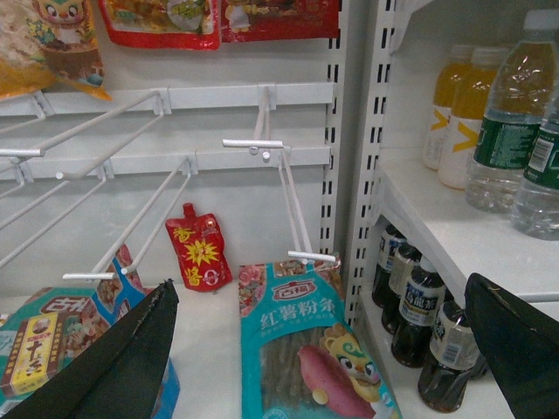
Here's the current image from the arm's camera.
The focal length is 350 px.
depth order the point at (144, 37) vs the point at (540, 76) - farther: point at (144, 37)
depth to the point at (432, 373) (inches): 19.3
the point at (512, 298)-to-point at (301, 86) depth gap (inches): 16.6
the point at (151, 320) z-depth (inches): 3.2
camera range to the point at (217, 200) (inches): 24.2
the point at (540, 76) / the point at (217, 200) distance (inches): 18.7
